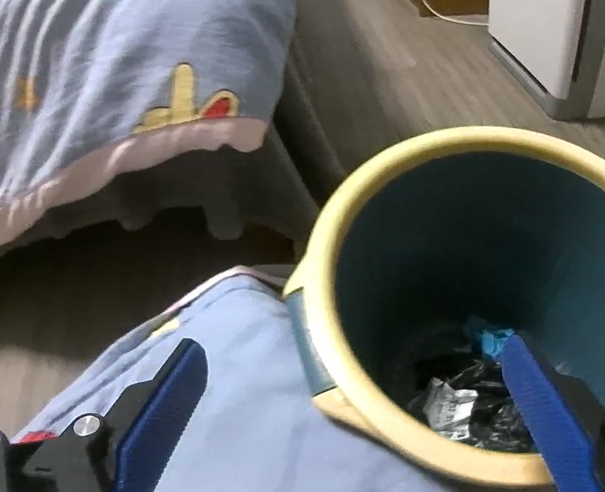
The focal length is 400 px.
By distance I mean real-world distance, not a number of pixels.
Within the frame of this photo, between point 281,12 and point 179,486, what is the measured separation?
0.305 m

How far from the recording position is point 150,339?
0.835ft

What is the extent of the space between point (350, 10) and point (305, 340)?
4.412ft

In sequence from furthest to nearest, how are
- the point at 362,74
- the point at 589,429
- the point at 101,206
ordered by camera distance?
the point at 362,74
the point at 101,206
the point at 589,429

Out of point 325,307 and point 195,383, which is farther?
point 325,307

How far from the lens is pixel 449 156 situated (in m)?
0.288

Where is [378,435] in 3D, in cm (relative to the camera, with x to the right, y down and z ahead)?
(3.4, 9.1, 17.2)

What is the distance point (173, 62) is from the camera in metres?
0.223

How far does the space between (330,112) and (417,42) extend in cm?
42.2

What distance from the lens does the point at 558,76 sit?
0.606 m

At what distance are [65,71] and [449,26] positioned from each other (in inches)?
44.22

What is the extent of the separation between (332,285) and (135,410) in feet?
0.523

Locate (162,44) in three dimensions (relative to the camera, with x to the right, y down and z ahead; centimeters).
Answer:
(-9.5, -12.9, 22.3)

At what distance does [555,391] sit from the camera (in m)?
0.075

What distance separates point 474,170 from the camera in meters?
0.295

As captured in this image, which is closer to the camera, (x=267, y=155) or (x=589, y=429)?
(x=589, y=429)

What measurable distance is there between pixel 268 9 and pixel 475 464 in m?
0.284

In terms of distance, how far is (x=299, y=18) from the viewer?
4.055ft

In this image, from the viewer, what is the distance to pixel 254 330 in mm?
245

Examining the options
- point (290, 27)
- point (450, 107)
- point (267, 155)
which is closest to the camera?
point (290, 27)

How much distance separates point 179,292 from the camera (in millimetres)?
581

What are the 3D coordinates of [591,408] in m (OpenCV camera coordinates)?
(0.063, 0.038, 0.066)
